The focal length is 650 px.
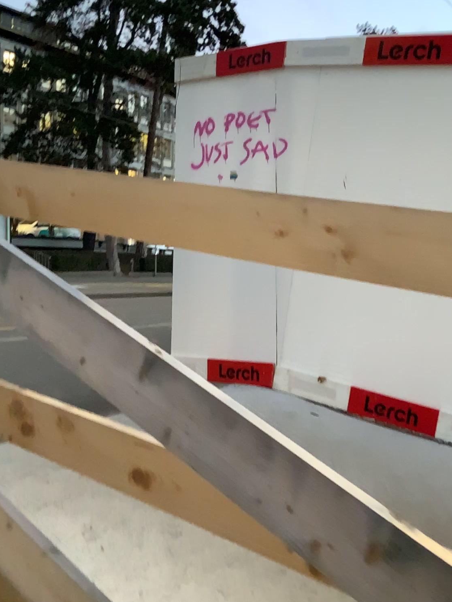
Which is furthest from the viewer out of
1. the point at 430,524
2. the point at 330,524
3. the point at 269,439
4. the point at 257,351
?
the point at 257,351

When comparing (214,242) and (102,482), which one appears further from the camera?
(102,482)

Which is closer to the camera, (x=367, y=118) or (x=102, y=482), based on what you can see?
(x=102, y=482)

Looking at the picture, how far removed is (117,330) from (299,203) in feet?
1.26

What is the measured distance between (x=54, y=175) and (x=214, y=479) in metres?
0.77

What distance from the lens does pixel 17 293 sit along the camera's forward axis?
3.94ft

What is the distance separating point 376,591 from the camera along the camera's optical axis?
869 mm

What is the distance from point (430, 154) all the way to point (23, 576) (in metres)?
2.93

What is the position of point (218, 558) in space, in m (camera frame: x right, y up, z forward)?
(-0.02, -0.77, 1.95)

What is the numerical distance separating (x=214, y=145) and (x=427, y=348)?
72.7 inches

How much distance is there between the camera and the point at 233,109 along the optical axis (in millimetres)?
4051

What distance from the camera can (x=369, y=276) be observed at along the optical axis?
1.05 metres

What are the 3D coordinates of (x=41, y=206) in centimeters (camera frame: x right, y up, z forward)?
(-41, 21, 143)

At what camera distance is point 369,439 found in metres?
3.31

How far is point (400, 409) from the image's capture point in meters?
3.53

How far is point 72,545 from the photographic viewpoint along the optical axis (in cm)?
190

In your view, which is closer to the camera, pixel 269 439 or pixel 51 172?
pixel 269 439

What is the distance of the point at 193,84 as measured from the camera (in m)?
4.20

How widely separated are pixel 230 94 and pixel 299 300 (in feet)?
4.51

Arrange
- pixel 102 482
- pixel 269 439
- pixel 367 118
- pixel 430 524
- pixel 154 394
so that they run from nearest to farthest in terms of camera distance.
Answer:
pixel 269 439
pixel 154 394
pixel 102 482
pixel 430 524
pixel 367 118

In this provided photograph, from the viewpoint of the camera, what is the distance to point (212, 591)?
1.81m

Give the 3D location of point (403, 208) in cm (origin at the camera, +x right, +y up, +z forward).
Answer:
(28, 14, 100)

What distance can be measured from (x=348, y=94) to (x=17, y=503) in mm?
2778
